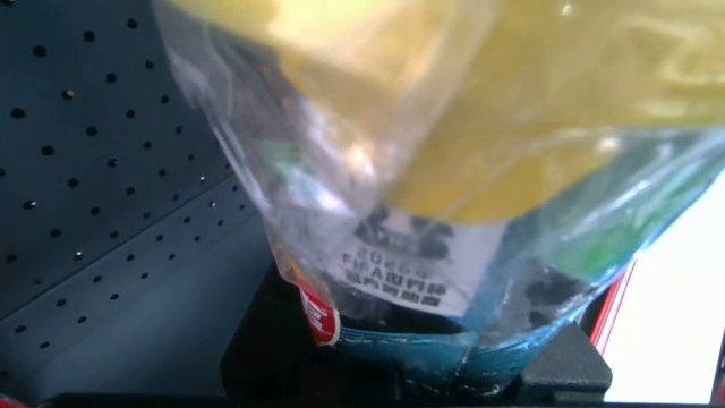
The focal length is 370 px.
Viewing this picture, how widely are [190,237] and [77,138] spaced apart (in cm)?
10.5

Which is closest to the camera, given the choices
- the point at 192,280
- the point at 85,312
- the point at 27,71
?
the point at 27,71

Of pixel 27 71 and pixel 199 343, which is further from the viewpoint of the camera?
pixel 199 343

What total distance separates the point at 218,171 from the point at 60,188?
102 mm

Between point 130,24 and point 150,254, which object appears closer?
point 130,24

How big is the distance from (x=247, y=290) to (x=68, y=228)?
0.527 ft

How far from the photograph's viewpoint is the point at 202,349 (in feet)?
1.08

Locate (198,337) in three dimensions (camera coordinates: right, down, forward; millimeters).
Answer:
(-143, 112, 322)

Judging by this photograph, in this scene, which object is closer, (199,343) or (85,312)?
(85,312)

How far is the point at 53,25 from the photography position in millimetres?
186

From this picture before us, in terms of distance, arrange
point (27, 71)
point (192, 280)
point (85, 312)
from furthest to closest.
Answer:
point (192, 280)
point (85, 312)
point (27, 71)

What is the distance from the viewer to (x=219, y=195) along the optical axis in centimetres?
29.8

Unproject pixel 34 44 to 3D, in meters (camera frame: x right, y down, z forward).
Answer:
(-0.163, -0.082, 0.182)

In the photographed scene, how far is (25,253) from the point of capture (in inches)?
8.23

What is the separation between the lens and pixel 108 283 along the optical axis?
251 millimetres

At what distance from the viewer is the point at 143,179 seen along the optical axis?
24.7 cm

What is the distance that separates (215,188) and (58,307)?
0.13 meters

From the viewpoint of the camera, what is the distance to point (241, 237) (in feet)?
1.08

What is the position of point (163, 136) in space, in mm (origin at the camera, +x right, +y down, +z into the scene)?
(-134, -49, 249)

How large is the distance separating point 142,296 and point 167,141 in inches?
4.60

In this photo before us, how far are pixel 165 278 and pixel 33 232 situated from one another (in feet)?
0.30

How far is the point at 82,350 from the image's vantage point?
25.0cm

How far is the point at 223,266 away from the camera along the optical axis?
32.2cm
